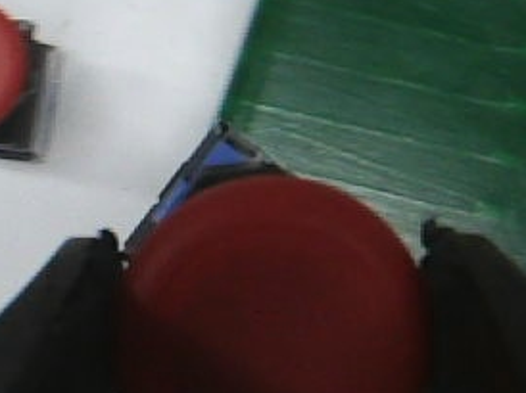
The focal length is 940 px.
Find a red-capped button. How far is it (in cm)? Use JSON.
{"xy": [271, 357], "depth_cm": 11.1}
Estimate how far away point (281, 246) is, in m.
0.114
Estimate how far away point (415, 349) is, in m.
0.115
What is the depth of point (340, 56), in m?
0.246
